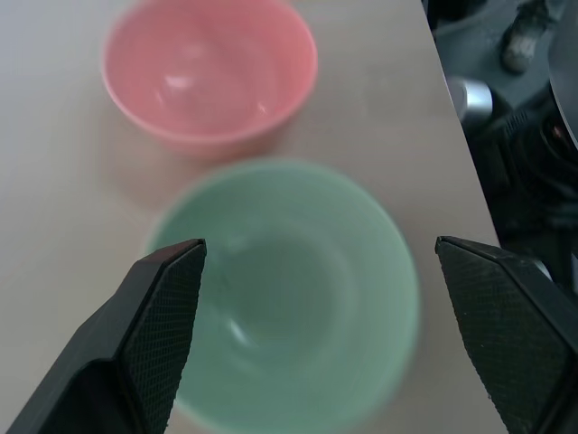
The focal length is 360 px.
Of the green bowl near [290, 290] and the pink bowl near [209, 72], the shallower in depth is the green bowl.
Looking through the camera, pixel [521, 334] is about 0.067 m away.
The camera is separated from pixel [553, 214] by 0.362 m.
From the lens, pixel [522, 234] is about 0.380 m away.
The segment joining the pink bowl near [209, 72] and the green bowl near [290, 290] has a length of 0.175 m.
